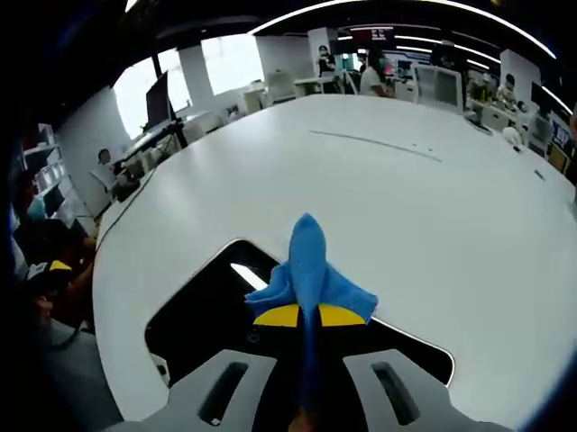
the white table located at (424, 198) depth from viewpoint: 20 cm
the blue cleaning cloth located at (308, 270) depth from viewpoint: 12 cm
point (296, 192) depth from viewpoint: 24 cm
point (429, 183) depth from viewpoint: 22 cm
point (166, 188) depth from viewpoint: 35 cm
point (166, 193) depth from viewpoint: 33 cm
